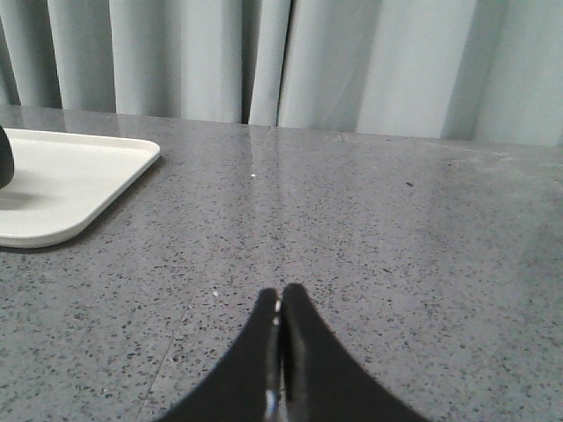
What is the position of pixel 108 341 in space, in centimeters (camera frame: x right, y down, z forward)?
(-8.6, 7.1, 22.1)

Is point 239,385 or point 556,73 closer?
point 239,385

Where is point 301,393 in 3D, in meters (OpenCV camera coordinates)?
(0.004, 0.031, 0.070)

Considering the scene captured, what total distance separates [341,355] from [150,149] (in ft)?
1.395

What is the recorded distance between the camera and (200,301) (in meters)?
0.253

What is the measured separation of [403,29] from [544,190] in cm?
26.7

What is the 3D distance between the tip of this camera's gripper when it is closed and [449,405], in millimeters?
125

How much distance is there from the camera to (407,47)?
574 millimetres

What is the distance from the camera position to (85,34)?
0.628m

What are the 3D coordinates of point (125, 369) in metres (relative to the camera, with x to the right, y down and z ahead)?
(-0.072, 0.080, 0.206)

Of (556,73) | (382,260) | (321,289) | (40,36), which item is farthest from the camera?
(40,36)

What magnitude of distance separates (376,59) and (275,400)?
0.583 meters

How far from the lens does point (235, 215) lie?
1.171 feet

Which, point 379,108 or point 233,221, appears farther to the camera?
point 379,108

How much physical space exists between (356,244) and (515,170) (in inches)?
11.12

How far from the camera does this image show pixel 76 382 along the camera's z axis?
197 mm

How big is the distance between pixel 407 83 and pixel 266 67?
0.195 m

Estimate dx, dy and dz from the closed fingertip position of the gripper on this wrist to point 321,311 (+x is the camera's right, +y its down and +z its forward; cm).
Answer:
(2.2, 3.2, 13.5)

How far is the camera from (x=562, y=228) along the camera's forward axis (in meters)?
0.370

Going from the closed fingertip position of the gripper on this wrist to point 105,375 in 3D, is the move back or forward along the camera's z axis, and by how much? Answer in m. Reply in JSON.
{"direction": "forward", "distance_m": 0.085}

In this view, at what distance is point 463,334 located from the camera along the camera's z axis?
0.241 m

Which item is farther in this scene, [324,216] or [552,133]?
[552,133]

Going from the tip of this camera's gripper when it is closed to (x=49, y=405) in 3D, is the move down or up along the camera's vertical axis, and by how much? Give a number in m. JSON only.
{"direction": "down", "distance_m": 0.055}

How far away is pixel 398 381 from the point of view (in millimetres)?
208

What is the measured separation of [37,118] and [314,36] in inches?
15.15

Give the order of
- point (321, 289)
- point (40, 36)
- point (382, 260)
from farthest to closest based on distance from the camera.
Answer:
point (40, 36) > point (382, 260) > point (321, 289)

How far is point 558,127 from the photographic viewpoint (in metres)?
0.590
